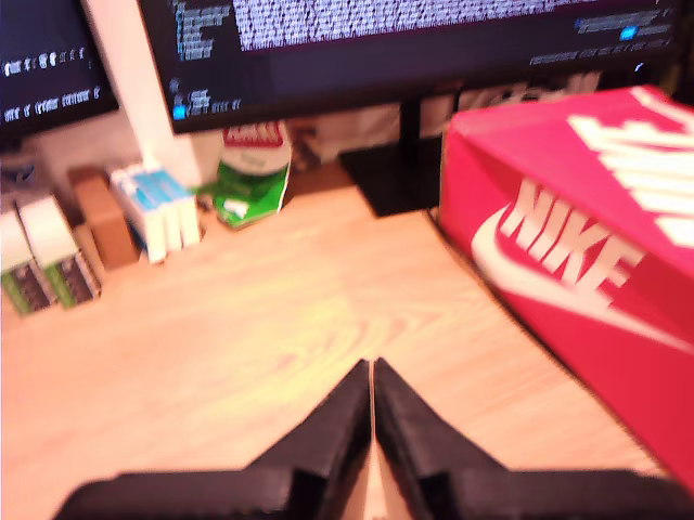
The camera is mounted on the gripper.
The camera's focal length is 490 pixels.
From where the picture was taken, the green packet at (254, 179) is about 57.2 centimeters away.
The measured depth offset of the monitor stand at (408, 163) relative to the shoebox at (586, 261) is 31.0 centimeters.
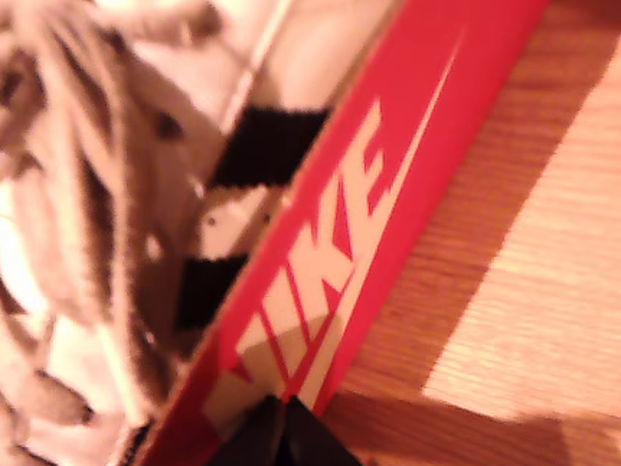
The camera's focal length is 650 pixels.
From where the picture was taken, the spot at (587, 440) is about 15.2 centimeters away.
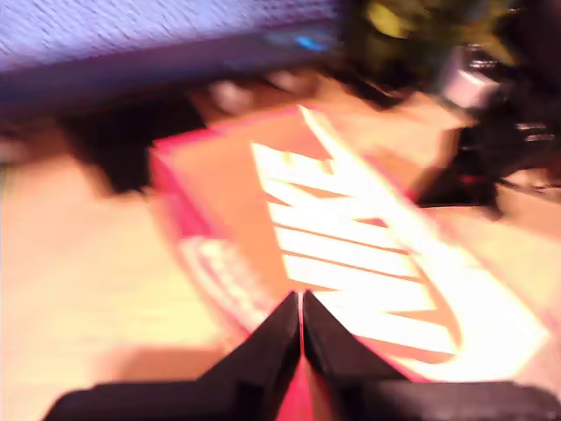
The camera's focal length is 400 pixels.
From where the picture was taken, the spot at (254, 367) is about 8.4 centimeters away.
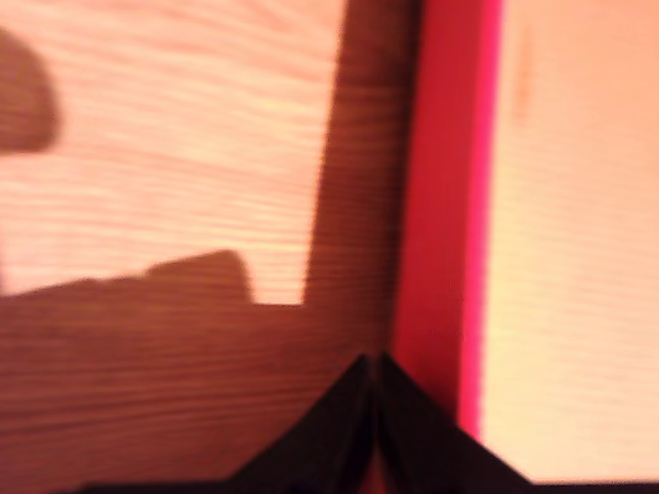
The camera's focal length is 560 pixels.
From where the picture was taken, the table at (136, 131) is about 14.9 centimeters away.
